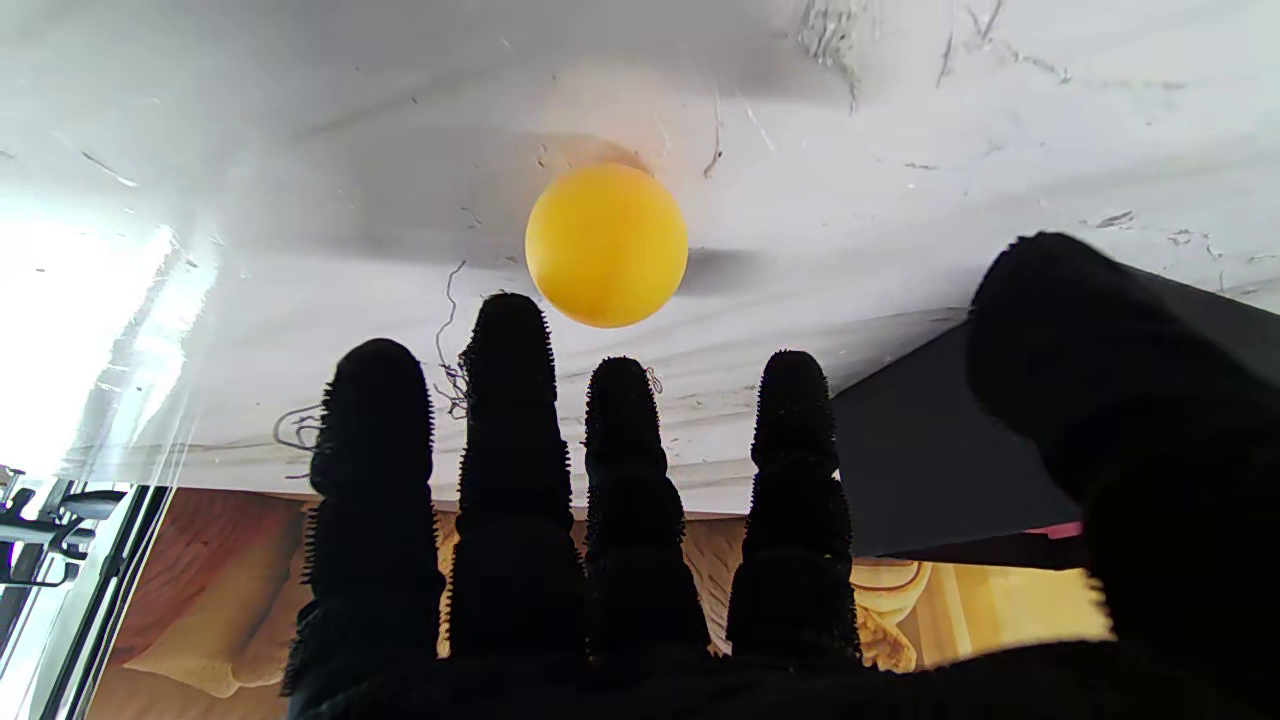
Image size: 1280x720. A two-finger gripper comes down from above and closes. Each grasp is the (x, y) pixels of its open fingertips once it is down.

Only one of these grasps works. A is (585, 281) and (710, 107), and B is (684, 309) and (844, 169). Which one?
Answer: A

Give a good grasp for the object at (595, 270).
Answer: [[481, 197], [740, 182]]

